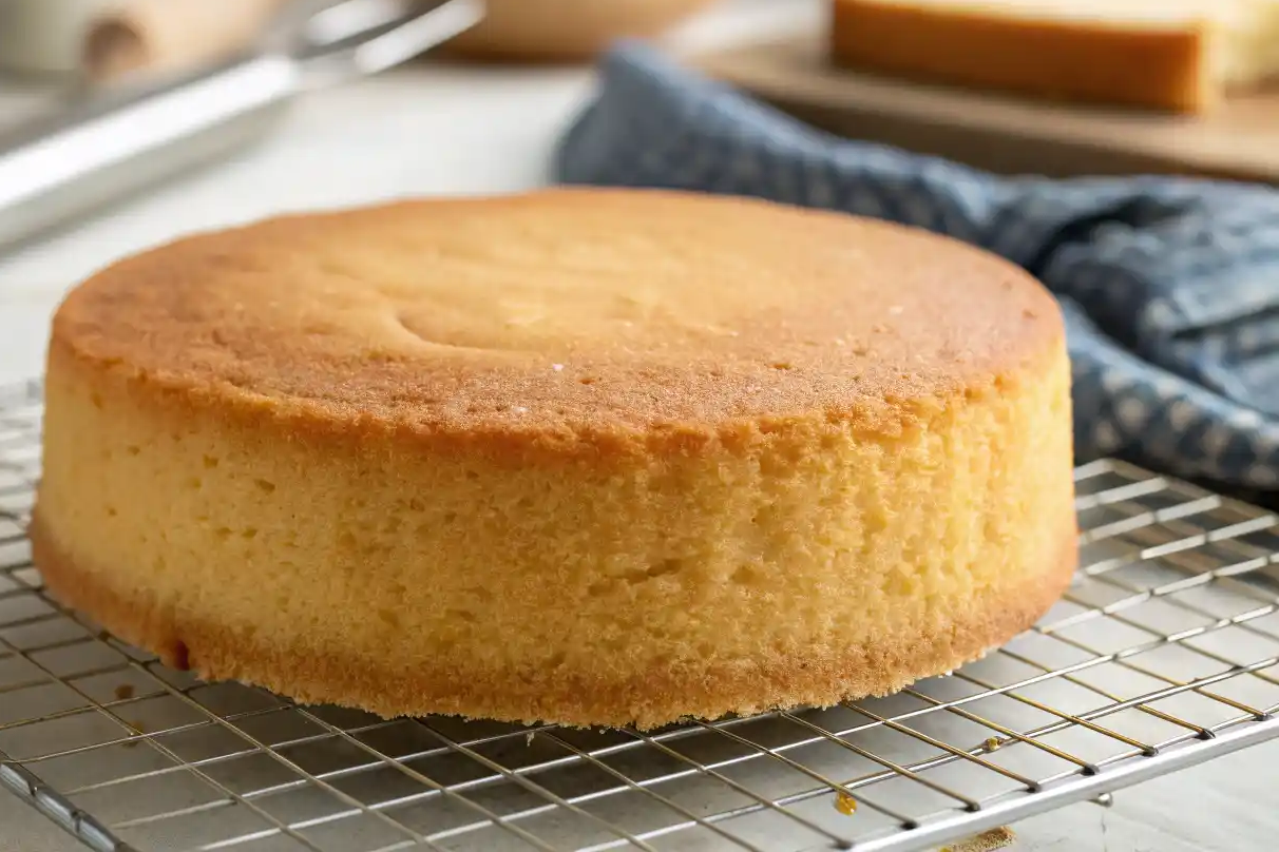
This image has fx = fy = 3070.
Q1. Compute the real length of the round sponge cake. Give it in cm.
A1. 19.2cm.

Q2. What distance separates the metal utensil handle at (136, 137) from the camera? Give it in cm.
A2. 86.9cm.

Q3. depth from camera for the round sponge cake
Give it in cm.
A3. 55.5cm.

